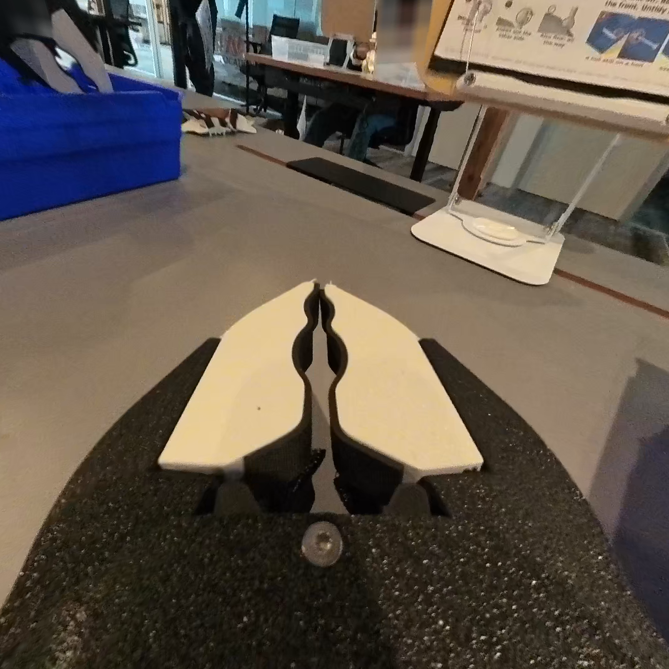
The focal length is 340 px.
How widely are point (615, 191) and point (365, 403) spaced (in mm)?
3982

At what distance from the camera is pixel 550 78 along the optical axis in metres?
0.345

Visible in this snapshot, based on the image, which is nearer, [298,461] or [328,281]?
[298,461]

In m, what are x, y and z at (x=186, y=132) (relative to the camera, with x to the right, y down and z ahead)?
(-0.291, -0.398, 0.625)

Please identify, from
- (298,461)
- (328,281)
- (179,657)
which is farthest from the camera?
(328,281)

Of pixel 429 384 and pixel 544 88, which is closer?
pixel 429 384

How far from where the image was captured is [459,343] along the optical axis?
0.910 ft

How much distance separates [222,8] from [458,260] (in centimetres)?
598.5

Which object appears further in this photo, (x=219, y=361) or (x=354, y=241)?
(x=354, y=241)

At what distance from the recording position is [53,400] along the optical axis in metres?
0.180

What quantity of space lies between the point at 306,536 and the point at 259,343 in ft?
0.172

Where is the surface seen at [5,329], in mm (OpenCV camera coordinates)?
(-212, -4, 208)

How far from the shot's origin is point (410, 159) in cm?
362.6

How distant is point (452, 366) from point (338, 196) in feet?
1.506

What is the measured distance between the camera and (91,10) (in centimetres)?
301.3

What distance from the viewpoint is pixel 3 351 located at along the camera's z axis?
0.196 metres

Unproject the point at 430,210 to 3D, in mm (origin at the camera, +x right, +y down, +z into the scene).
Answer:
(146, -191, 509)

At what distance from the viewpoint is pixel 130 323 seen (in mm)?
231

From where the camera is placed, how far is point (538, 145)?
307.7cm

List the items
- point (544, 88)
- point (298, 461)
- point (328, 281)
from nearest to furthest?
point (298, 461) < point (328, 281) < point (544, 88)

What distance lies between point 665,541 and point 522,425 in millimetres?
190

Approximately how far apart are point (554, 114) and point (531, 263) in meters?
0.161

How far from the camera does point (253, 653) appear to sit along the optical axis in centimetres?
4.1
